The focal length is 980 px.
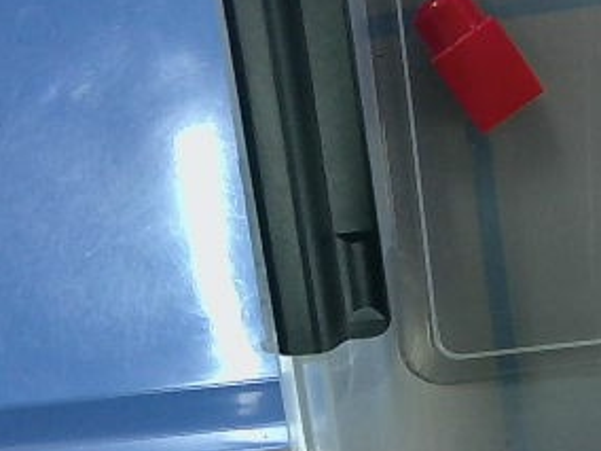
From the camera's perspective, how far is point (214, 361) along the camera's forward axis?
46.4cm

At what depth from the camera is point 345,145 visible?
27.5 cm

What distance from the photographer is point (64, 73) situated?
44.7 centimetres

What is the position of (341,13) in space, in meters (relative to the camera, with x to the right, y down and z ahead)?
(0.011, -0.058, 0.269)

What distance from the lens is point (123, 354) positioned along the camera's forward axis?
0.468 m

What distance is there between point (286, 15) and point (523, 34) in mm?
186

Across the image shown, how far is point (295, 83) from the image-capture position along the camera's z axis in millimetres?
269

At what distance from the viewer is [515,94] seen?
392 millimetres

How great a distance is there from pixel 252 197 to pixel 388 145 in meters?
0.166

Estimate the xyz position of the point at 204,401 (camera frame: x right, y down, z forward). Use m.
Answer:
(-0.044, 0.082, 0.463)

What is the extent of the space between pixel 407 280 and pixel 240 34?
0.206 meters

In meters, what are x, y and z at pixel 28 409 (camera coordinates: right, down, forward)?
(-0.127, 0.087, 0.476)

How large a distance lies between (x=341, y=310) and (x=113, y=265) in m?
0.204

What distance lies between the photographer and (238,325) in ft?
1.509

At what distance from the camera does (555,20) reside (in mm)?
418

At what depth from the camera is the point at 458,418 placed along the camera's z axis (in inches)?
18.02

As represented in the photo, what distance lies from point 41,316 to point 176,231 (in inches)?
2.98

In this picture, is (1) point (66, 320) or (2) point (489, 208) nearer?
(2) point (489, 208)
